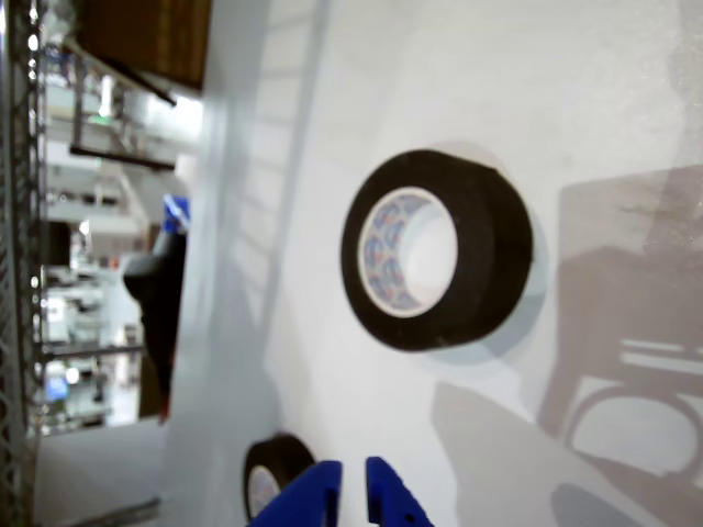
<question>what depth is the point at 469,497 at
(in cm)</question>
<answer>About 11.4 centimetres from the camera.</answer>
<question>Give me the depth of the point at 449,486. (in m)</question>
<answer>Close to 0.120 metres.</answer>
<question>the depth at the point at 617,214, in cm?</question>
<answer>I'd estimate 7.4 centimetres.</answer>
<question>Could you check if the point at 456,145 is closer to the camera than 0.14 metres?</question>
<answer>yep</answer>
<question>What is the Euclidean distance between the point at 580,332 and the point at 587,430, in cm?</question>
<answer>~3.1 centimetres</answer>
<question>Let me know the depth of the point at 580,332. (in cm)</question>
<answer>The camera is 8.3 centimetres from the point at 580,332.</answer>
